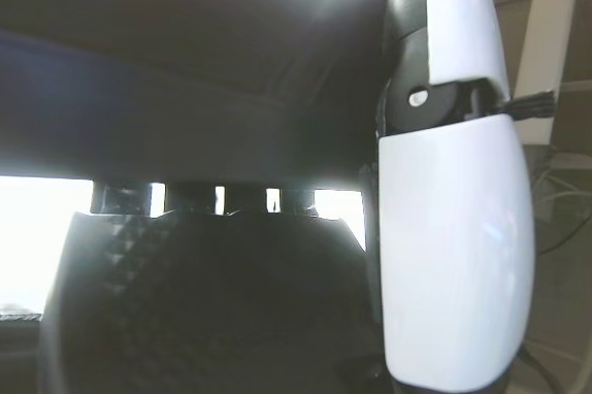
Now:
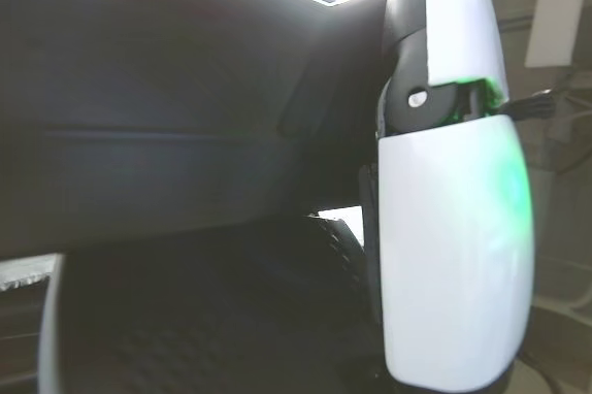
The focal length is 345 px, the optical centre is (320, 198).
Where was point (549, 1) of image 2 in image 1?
[528, 83]
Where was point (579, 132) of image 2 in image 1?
[560, 212]
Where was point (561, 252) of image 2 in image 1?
[545, 338]
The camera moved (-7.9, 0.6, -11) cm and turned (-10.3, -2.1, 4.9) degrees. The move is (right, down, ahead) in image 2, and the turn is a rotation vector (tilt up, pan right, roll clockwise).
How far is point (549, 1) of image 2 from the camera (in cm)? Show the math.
In image 1: (528, 83)
Lens distortion: too large to triangulate
Depth ≈ 163.1 cm
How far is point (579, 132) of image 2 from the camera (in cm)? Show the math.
In image 1: (560, 212)
Lens distortion: too large to triangulate
Depth ≈ 194.6 cm
